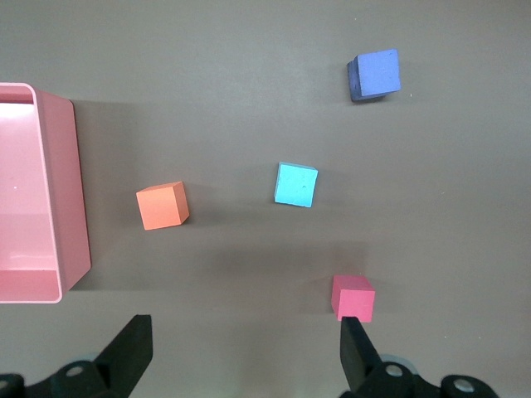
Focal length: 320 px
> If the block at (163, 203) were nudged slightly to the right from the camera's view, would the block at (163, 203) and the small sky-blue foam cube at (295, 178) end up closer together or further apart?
closer together
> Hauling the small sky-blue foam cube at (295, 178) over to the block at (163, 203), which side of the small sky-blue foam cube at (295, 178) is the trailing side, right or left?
right
